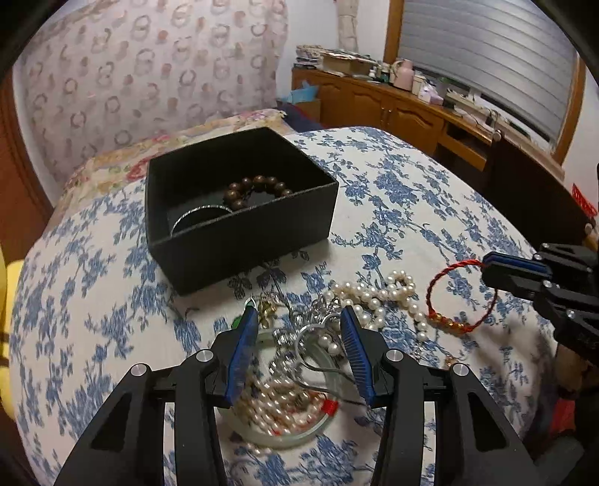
What is the direct line distance between pixel x=376, y=290 and pixel x=489, y=270 in centimeters? Leave out the unit.
8.3

What distance separates pixel x=191, y=279 from pixel x=364, y=236 in centimeters? Leave out the unit.
14.6

Could you estimate how far pixel x=381, y=425 is from the camera in centimeters? Leave out the unit.
10.3

Pixel x=191, y=279 is how far from the camera in centimeters? Leave out the unit.
14.3

what depth is pixel x=364, y=236 at
In centimeters, please. Leave out the unit.
19.9

Quick one: depth of pixel x=277, y=288 in centimeters? Leave out the unit.
16.2

For this image, determine the depth of pixel x=243, y=185. In centimeters, please. Leave out the unit.
21.9

Tell me the distance from the viewpoint to pixel x=489, y=270. In centimeters, please. Leave out the unit.
10.9

